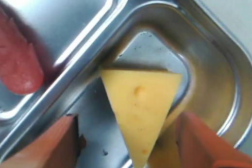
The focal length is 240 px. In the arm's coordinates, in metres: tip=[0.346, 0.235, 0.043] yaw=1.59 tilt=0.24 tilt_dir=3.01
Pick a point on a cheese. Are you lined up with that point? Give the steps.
Cheese: at (141, 107)
Going straight down, the gripper lands at: (127, 111)
Gap right in the image ≈ 0.009 m
Gap up in the image ≈ 0.003 m
Image right, in the arm's axes = (cos(yaw), sin(yaw)) = (cos(1.59), sin(1.59)) = (-0.019, 1.000)
Image up, in the arm's axes = (-sin(yaw), cos(yaw)) = (-1.000, -0.019)
Move = gap right * image right + gap up * image up = 0.009 * (-0.019, 1.000) + 0.003 * (-1.000, -0.019) = (-0.003, 0.009) m
New position = tip + move = (0.346, 0.235) + (-0.003, 0.009) = (0.343, 0.244) m
Length of the move = sqrt((-0.003)^2 + 0.009^2) = 0.009 m
Lined up (within 0.02 m)? 0.009 < 0.02, so yes
